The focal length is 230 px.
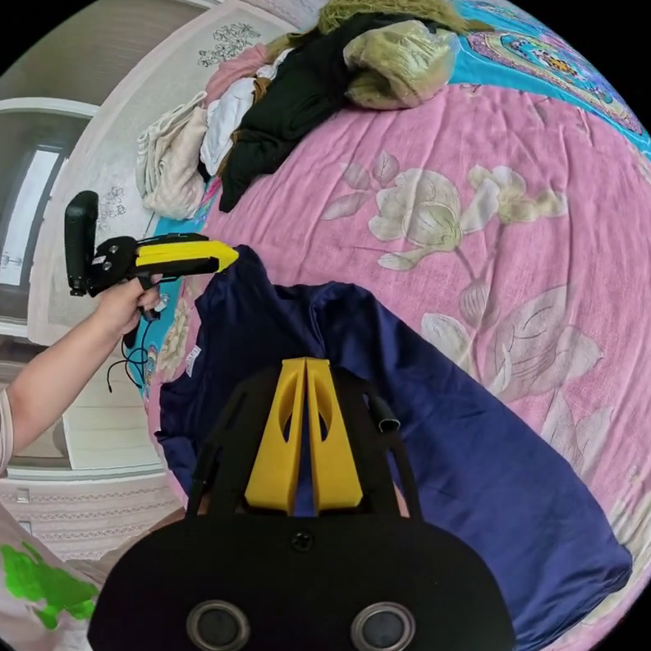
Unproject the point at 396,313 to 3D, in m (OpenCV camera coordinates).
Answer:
(0.056, -0.011, 0.180)

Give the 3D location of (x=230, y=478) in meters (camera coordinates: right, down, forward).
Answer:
(-0.028, 0.044, 0.054)

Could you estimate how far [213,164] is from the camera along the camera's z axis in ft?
1.335

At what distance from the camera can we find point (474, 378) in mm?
141

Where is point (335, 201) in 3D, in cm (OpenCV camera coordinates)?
(1.3, -13.5, 23.6)

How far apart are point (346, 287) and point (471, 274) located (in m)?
0.098

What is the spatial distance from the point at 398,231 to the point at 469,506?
0.724ft

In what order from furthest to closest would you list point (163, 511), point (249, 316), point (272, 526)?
point (163, 511) → point (249, 316) → point (272, 526)

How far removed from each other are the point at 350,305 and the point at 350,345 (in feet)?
0.104

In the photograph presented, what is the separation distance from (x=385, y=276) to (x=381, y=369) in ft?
0.251

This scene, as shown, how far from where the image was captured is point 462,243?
158 millimetres

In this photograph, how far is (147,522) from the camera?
0.804 meters

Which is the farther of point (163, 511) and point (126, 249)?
point (163, 511)

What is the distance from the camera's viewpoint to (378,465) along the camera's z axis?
63 millimetres

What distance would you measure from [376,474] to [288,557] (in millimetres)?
36

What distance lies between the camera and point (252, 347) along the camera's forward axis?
25.5 centimetres

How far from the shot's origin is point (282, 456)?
64 millimetres

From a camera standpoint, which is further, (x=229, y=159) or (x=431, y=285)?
(x=229, y=159)

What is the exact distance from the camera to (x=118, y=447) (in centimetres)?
95.3

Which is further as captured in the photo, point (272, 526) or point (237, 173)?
point (237, 173)

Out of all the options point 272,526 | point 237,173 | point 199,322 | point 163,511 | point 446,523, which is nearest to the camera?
point 272,526

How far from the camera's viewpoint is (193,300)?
1.366 ft

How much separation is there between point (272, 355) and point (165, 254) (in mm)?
149
